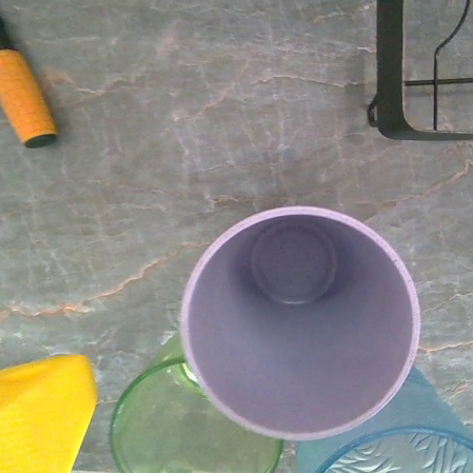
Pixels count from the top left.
The gripper lines up with the light blue cup at (417,431) by moving to the right.
The green cup at (168,430) is out of line with the gripper, and to fix that it must be moved in the image to the right.
Which way the dish rack at (392,14) moves to reach the green cup at (168,430), left or right in the image: left.
the on-screen vertical direction for getting the light blue cup at (417,431) to the dish rack at (392,14) is up
Toward the dish rack at (392,14), the green cup at (168,430) must move in the image in this vertical direction: up.
